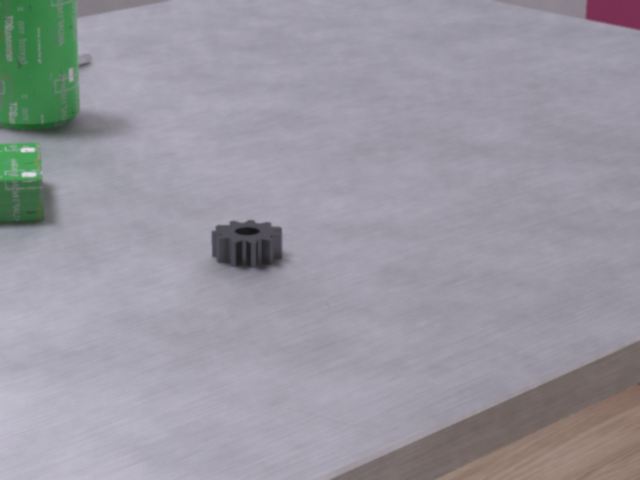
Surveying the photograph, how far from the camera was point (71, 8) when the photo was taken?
1.387m

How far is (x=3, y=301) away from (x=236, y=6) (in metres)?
0.816

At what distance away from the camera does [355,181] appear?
4.207 feet

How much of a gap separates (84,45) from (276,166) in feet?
1.346

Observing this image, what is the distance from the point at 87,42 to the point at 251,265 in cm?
61.4

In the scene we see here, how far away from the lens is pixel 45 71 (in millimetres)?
1381

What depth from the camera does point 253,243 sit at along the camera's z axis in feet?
3.644

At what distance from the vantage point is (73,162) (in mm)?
1319

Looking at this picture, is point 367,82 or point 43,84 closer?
point 43,84

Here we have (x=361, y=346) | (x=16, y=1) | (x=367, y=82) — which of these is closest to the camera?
(x=361, y=346)

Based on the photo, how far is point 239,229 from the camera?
1.137m

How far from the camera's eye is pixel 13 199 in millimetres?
1187

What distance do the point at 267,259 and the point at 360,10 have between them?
73.5 cm

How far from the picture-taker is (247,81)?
1.543 metres

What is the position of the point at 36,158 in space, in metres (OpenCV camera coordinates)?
(-0.191, -0.055, 1.228)

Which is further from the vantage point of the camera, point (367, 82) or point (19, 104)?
point (367, 82)

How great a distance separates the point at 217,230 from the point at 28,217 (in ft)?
0.463

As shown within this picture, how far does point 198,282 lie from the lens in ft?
3.580

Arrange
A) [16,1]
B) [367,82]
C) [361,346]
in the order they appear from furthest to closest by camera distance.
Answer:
[367,82] > [16,1] > [361,346]

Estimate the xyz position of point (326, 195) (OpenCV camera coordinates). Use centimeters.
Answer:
(0.4, -3.1, 125.2)

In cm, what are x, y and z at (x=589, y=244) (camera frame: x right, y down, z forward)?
(17.2, 0.3, 116.2)

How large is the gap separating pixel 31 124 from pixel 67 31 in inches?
2.99

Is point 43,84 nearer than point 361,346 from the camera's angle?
No
